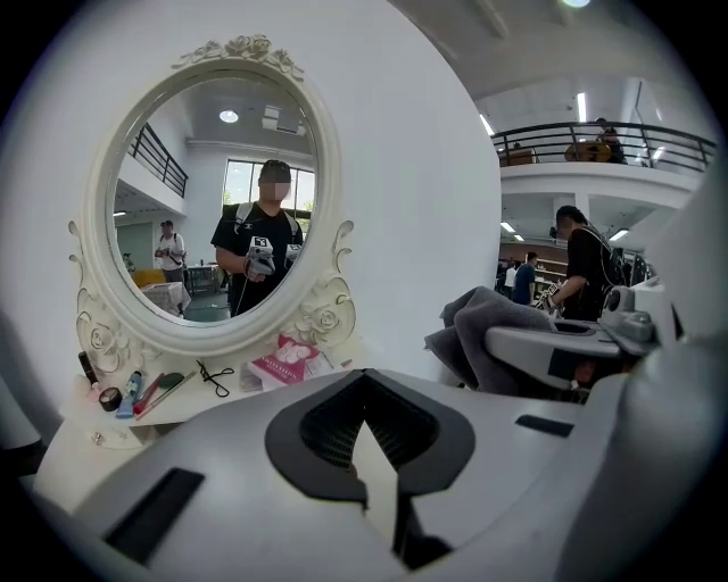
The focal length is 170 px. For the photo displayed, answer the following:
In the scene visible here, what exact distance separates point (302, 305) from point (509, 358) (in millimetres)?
348

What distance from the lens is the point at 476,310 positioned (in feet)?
0.452

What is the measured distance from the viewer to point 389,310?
55.0 centimetres

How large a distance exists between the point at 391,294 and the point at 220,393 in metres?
0.496

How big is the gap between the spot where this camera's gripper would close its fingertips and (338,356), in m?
0.306

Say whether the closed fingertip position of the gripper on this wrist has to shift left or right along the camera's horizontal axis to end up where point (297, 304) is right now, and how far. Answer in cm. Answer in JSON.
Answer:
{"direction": "left", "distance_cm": 14.2}

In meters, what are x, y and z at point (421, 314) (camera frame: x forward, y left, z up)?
(0.657, -0.232, -0.099)

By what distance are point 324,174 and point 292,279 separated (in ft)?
0.741

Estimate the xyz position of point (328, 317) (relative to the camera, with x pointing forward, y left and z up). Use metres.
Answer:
(0.375, 0.077, -0.063)

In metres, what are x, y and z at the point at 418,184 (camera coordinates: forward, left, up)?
(0.500, -0.181, 0.346)

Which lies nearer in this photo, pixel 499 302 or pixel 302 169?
pixel 499 302

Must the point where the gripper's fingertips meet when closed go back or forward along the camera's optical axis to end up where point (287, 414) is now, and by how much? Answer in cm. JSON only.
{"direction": "back", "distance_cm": 5.2}

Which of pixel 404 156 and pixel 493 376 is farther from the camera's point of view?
pixel 404 156

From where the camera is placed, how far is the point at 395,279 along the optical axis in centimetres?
53.3

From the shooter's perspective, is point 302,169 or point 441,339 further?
point 302,169

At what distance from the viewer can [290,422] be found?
0.053 meters

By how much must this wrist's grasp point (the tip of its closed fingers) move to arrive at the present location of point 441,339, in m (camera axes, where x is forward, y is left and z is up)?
(0.047, -0.070, 0.004)

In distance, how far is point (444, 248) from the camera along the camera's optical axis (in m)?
0.660

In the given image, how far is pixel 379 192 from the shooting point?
16.67 inches

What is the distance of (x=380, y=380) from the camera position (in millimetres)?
90

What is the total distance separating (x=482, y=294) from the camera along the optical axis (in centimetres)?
16.2

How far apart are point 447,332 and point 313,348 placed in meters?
0.264

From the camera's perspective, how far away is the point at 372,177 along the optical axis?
15.78 inches

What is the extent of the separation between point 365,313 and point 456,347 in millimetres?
361

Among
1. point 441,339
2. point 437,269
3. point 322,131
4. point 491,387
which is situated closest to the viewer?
point 491,387

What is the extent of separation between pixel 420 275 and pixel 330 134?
50.2cm

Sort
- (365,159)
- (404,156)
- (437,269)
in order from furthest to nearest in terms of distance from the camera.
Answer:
(437,269), (404,156), (365,159)
